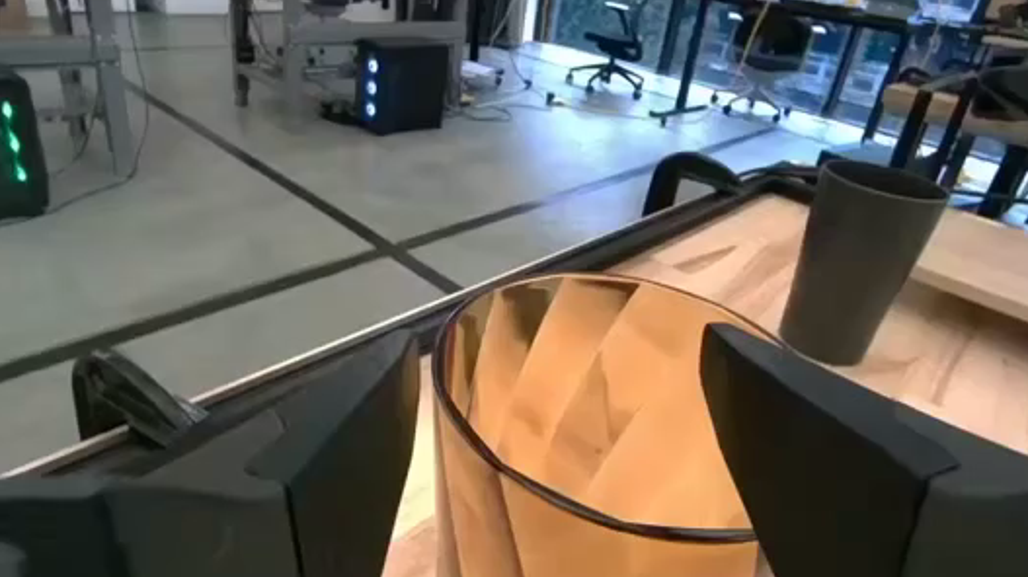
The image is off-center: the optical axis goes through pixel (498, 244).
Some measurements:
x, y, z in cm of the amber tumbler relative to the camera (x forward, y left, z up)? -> (17.0, -3.2, -5.5)
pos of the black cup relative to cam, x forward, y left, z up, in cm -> (38.7, -23.3, 2.2)
